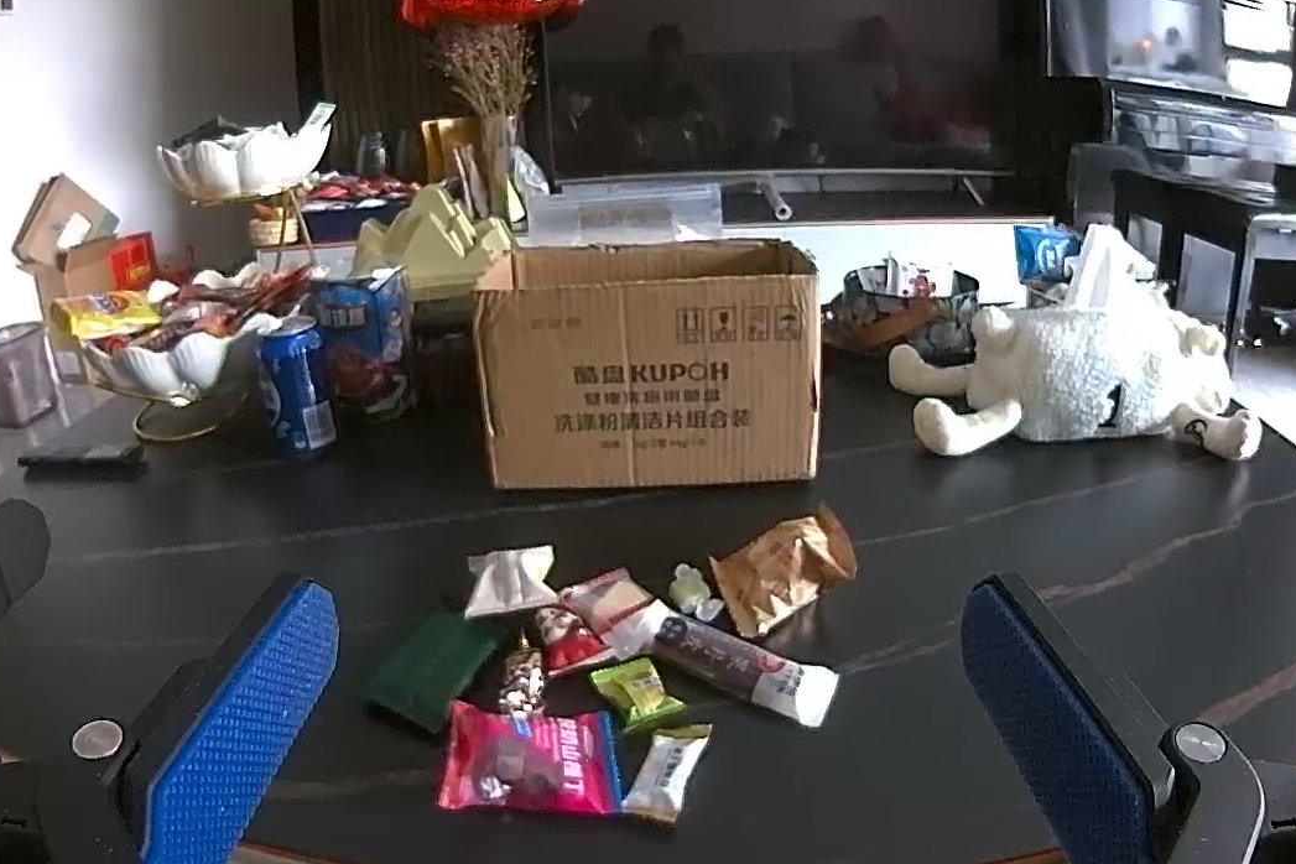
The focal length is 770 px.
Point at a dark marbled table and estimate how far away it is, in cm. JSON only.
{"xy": [1070, 561], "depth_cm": 41.8}
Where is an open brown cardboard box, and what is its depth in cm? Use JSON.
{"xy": [650, 364], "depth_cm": 50.6}
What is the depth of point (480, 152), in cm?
185.6
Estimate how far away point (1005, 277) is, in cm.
166.3
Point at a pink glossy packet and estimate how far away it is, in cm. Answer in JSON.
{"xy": [534, 759], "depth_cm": 28.8}
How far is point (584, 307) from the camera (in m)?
0.493
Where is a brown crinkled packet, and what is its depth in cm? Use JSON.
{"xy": [781, 568], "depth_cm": 39.8}
